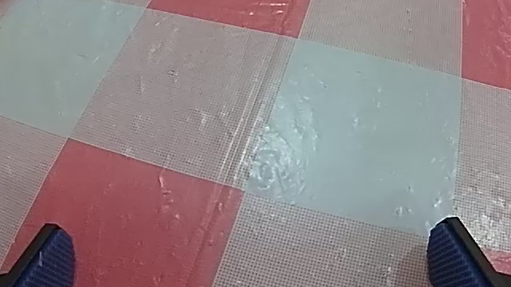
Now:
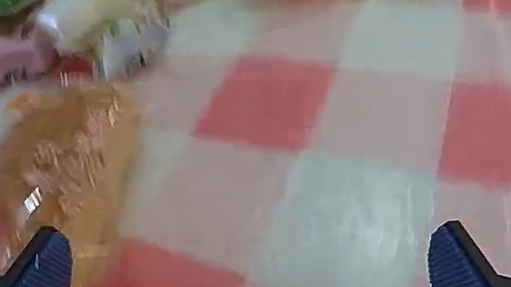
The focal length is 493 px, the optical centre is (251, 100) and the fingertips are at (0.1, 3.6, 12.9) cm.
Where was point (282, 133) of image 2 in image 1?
[266, 12]
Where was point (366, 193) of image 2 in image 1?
[372, 88]
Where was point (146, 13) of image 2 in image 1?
out of view
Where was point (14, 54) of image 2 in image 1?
out of view
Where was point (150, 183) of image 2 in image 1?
[96, 66]
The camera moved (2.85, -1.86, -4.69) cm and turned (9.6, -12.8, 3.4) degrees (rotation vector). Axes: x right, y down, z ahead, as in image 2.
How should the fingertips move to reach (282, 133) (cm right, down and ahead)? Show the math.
Match in image 1: (266, 12)
Lens distortion: small
Without the rotation = (266, 12) rotated by (-9.6, 12.8, -3.4) degrees = (375, 90)
Disparity in x = 375 - 282 = 93 px
Pixels from centre = 375 - 251 = 124 px
Depth = (focal length * move right - pixels from centre * move ahead) / disparity = (493 * 2.85 - 124 * (-4.69)) / 93 = (1405.05 - (-581.56)) / 93 = 1986.61 / 93 = 21.4 cm
Right of the camera = (x - centre x) * depth / focal length = (282 - 251) * 21.4 / 493 = 1.3 cm
Down from the camera = (y - centre y) * depth / focal length = (133 - 100) * 21.4 / 493 = 1.4 cm
Offset = (right, down, depth) - fingertips = (1.3, 1.4, 21.4) - (0.1, 3.6, 12.9) = (1.2, -2.2, 8.5) cm
Would closing now pinch that exact spot? no
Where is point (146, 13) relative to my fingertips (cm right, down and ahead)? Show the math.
Match in image 1: out of view, so can't triangulate
Depth ≈ 26.4 cm
Right of the camera ≈ -5.8 cm
Down from the camera ≈ -4.8 cm
Offset = (right, down, depth) - fingertips = (-5.8, -4.8, 26.4) - (0.1, 3.6, 12.9) = (-5.9, -8.4, 13.5) cm
Would closing now pinch that exact spot? no
